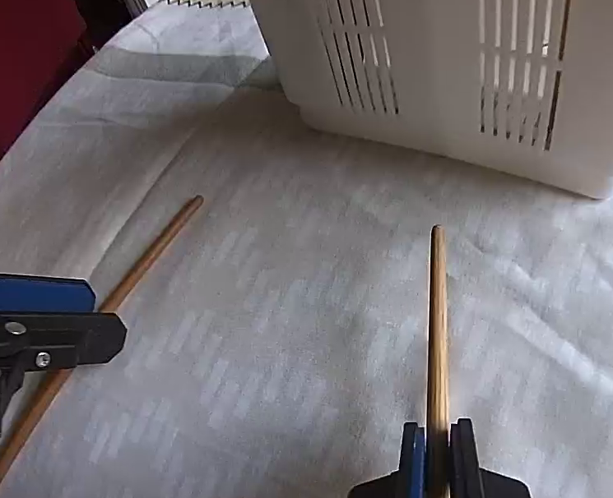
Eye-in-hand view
[INFO] pixel (491, 122) depth (from camera): 15.2 cm
[INFO] pixel (406, 449) depth (from camera): 10.4 cm
[INFO] pixel (157, 249) depth (from camera): 19.8 cm
[INFO] pixel (367, 129) depth (from camera): 19.0 cm
